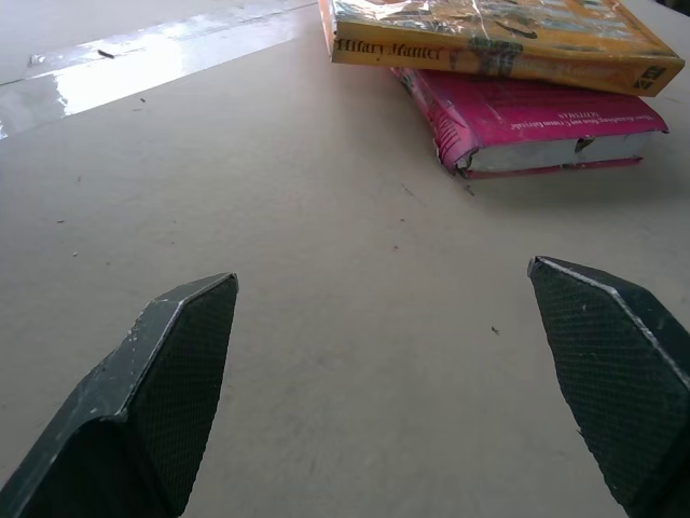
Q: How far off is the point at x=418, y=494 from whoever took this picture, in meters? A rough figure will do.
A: 0.12 meters
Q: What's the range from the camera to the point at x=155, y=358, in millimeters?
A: 63 millimeters
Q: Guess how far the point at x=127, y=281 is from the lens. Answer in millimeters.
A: 156 millimeters
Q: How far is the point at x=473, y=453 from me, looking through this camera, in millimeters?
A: 132 millimeters
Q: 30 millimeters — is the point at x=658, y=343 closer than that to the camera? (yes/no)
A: No
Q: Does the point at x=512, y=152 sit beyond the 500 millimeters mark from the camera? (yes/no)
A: No
